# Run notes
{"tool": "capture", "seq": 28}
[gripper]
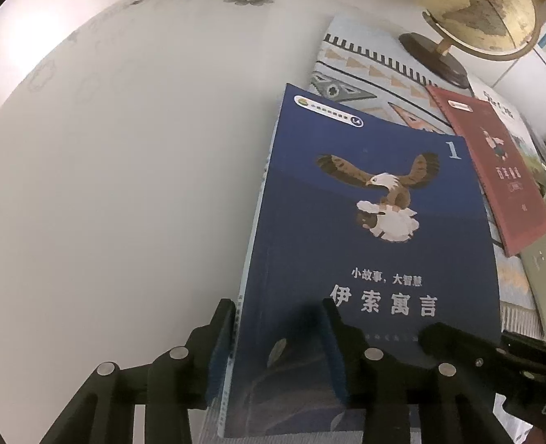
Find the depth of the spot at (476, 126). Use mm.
233
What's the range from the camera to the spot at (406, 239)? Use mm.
140
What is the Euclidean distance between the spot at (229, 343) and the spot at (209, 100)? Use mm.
173
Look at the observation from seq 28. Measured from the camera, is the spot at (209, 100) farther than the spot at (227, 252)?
yes
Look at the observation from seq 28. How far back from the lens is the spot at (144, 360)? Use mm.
112
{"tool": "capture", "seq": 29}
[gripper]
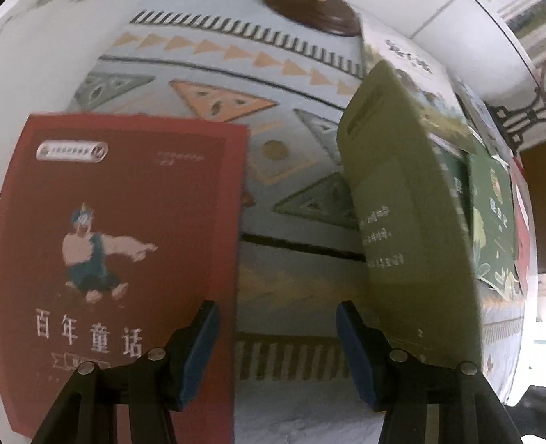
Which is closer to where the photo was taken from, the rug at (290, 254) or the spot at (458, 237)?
spot at (458, 237)
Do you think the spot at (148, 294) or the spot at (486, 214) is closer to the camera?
spot at (148, 294)
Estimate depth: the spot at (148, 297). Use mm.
115
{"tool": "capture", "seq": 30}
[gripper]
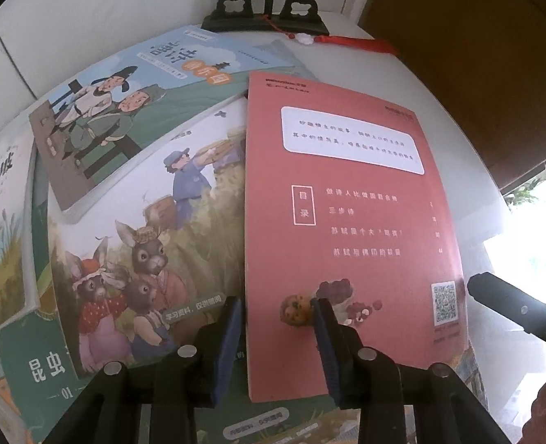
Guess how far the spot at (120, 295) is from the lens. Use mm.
113
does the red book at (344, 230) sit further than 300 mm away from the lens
no
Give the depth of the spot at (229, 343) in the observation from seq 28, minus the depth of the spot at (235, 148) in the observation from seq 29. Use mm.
-49
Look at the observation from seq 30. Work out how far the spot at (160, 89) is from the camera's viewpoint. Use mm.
166
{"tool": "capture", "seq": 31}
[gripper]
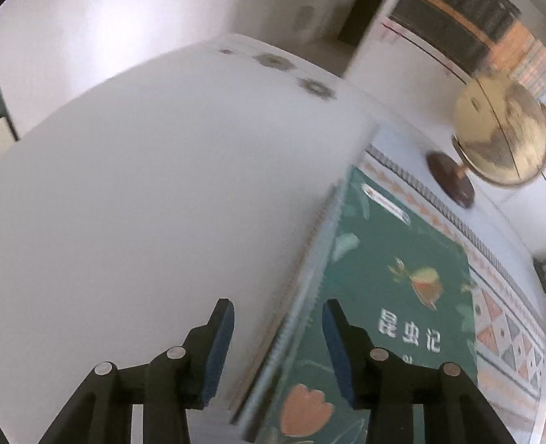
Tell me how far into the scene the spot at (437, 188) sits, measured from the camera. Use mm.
374
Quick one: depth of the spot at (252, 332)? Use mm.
185
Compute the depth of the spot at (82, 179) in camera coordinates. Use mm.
211
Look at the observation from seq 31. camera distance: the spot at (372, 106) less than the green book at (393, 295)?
no
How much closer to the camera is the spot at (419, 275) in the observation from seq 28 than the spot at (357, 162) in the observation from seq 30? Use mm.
32
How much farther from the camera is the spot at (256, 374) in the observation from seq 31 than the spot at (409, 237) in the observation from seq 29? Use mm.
55
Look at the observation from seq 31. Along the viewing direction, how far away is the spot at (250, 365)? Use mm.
171
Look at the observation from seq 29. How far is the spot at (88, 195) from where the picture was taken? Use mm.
115
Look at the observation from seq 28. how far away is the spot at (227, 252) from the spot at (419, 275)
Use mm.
114
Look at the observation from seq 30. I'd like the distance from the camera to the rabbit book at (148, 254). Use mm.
126
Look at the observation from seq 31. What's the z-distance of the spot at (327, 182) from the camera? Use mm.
294
